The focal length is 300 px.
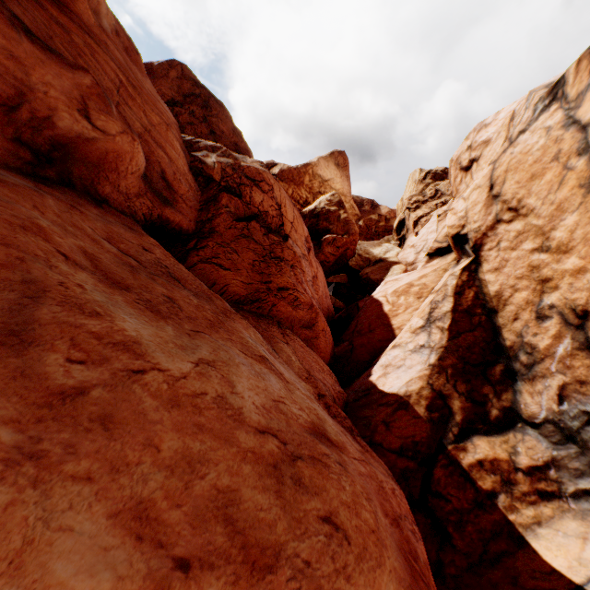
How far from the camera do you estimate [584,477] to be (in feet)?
31.2

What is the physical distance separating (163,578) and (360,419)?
373 inches

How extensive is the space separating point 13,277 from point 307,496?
589 cm

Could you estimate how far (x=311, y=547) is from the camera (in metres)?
4.37

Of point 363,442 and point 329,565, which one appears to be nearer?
point 329,565

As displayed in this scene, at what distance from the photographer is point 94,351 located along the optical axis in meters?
4.41

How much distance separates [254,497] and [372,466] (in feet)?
14.1

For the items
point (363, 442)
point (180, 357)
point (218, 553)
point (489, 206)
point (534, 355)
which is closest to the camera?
point (218, 553)

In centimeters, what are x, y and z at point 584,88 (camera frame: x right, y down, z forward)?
(971, -693, 988)

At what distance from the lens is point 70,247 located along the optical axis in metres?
6.21

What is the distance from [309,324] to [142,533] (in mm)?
12349

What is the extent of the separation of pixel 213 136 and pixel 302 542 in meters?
38.0

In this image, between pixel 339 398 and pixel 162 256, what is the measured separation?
865 centimetres

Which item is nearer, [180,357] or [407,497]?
[180,357]

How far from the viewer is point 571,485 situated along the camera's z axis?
966 cm

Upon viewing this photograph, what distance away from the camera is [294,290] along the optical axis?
1609 cm

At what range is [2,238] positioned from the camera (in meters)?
5.01

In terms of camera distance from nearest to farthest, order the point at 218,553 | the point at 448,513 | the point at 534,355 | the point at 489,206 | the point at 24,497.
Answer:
the point at 24,497, the point at 218,553, the point at 448,513, the point at 534,355, the point at 489,206

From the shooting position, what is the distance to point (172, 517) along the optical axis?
370cm

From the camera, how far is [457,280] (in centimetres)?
1366

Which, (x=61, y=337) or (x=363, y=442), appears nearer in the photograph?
(x=61, y=337)

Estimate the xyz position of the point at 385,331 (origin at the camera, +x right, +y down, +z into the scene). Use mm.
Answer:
(5517, 2212, 17922)

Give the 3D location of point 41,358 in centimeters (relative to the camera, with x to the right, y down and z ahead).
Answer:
(-336, 84, 392)
